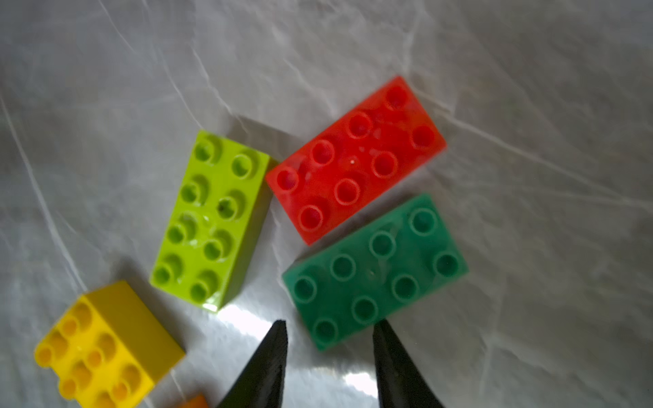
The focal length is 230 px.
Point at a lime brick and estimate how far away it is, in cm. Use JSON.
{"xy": [212, 219], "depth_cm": 9.3}
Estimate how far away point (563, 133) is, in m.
0.098
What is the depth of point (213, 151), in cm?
9.0
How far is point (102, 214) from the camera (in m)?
0.118
